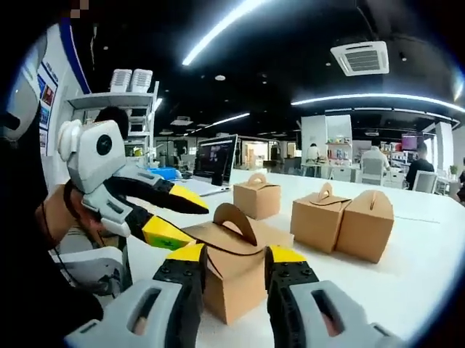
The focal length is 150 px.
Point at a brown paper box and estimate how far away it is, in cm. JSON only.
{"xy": [257, 197], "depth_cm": 36.0}
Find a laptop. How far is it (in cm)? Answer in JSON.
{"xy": [211, 177], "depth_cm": 77.2}
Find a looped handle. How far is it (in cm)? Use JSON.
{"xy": [227, 212], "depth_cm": 15.4}
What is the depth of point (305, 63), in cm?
200.0
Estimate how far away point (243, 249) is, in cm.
11.9
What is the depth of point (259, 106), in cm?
437.8
